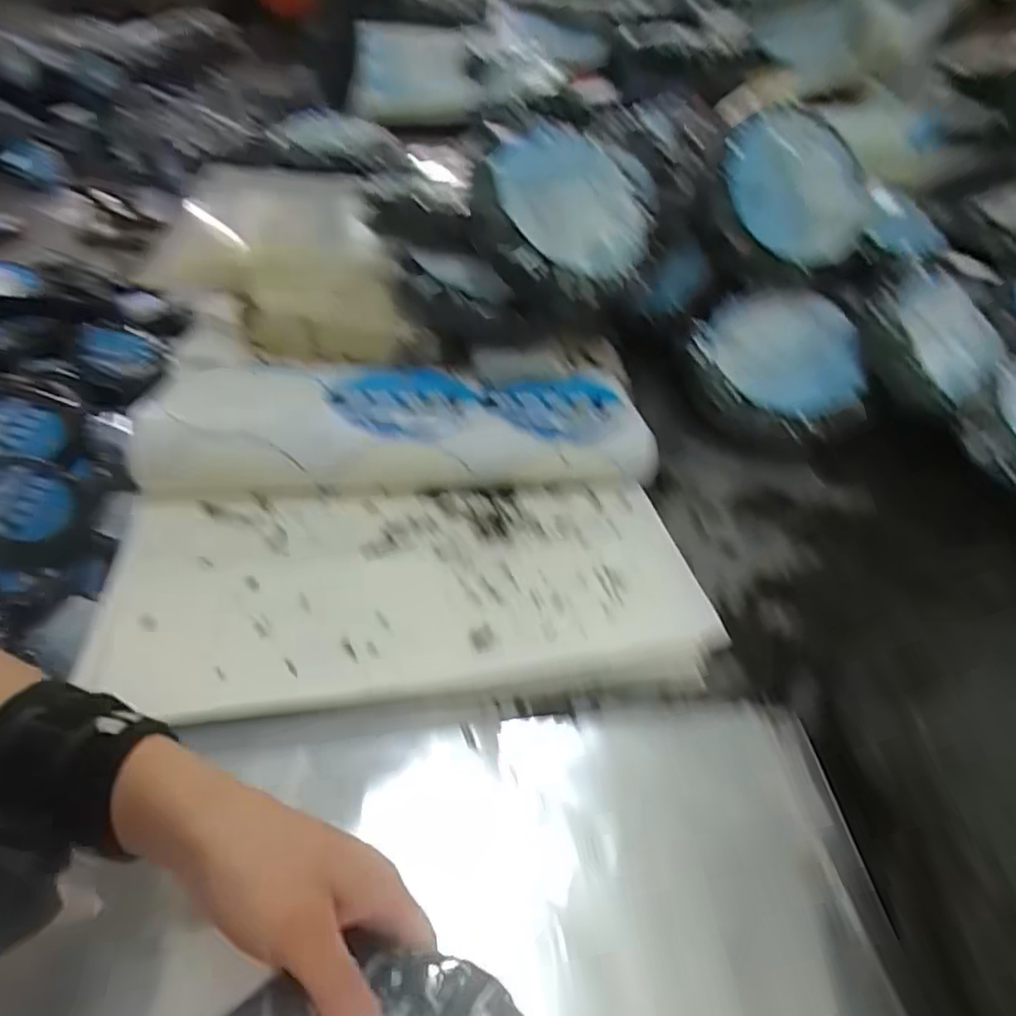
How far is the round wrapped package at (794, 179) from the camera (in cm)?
66.1
